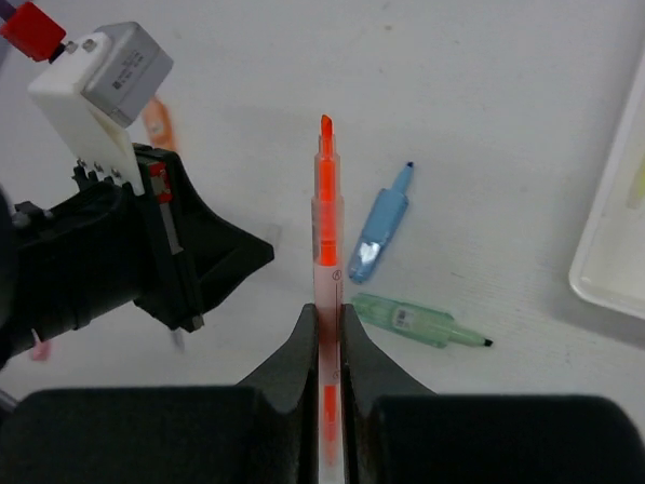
The point at (278, 241) is how far from the camera? Report lengths in centimeters. Just the number.
40.2
What's the camera depth reading for the point at (345, 335)? Report lengths in centimeters. Just the number.
11.4
Now find how far the point at (603, 169) is from the point at (458, 183). Report lengths in centimeters. Just the number.
10.8
Between the point at (472, 189) and the point at (54, 96), which is at greater depth?
point at (472, 189)
Tell me if the point at (535, 271) is nearer to the camera than 70 cm. (yes/no)
yes
how far away is the point at (603, 169) from the camera in this shot
Report lengths in centimeters. Just the number.
31.8
how far away is the point at (458, 183) from the camera in this shot
Report lengths in centimeters. Just the number.
35.5
